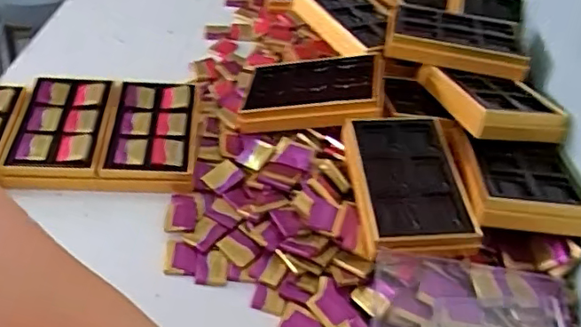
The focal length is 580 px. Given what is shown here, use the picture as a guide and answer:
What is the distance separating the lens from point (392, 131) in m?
0.655

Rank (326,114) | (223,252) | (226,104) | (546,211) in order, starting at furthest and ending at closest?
1. (226,104)
2. (326,114)
3. (223,252)
4. (546,211)

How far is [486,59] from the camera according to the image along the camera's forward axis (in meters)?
0.735

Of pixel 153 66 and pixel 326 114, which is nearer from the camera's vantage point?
pixel 326 114

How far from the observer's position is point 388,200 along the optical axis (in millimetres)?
579

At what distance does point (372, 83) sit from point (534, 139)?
19.3 centimetres

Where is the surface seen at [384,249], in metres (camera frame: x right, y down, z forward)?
(0.091, 0.083, 0.565)

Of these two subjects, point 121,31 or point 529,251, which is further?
point 121,31

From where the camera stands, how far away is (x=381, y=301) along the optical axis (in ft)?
1.813

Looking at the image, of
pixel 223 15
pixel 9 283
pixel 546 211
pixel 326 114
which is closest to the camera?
pixel 9 283

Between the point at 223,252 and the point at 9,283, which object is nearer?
the point at 9,283

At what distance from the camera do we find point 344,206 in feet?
2.016

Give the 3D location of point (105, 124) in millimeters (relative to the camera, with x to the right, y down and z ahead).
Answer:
(-224, -47, 699)

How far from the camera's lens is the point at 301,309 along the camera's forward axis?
566 mm

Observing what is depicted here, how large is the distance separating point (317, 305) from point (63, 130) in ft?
1.189

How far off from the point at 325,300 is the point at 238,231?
4.76 inches

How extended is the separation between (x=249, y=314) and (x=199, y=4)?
610mm

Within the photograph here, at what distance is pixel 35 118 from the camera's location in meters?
0.692

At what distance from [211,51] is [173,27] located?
7.9cm

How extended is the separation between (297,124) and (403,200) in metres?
0.176

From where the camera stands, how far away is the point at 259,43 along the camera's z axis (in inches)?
35.55

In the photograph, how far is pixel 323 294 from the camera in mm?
570

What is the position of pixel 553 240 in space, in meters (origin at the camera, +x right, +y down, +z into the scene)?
(0.255, 0.074, 0.571)
